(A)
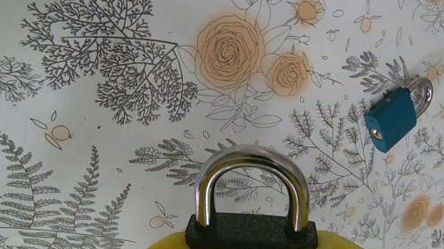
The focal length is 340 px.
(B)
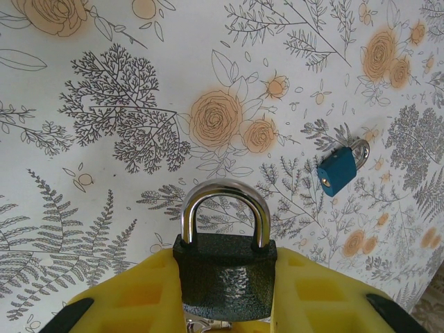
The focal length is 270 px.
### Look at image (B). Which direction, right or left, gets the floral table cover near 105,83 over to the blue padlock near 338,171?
right

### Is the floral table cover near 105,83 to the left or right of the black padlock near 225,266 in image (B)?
left

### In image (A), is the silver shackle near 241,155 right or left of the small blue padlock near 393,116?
left

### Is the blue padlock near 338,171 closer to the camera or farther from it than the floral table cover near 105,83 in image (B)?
farther

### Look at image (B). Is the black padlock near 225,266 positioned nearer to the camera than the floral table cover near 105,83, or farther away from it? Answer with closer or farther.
closer

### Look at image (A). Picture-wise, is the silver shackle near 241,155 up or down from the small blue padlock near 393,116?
down

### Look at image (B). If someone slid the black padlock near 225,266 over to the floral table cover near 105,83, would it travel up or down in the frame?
up

